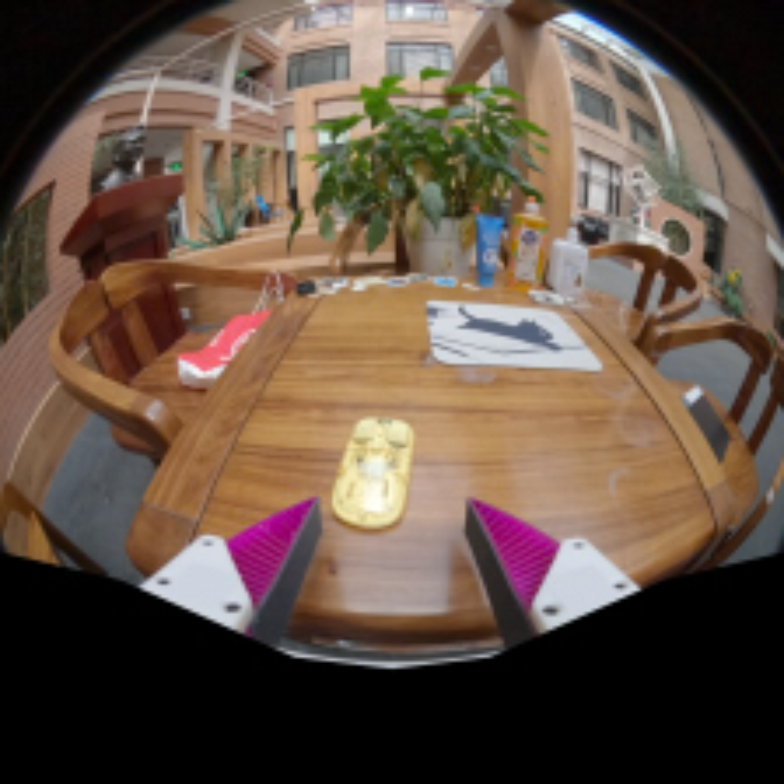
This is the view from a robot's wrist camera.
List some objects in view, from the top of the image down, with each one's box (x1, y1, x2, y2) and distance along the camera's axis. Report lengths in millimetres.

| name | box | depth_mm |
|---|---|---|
| green potted plant | [304, 77, 546, 276] | 803 |
| yellow bottle | [508, 196, 546, 290] | 578 |
| blue tube | [476, 214, 504, 287] | 553 |
| white bottle | [546, 224, 588, 298] | 559 |
| white mouse pad | [427, 301, 602, 371] | 446 |
| red and white bag | [178, 312, 270, 388] | 570 |

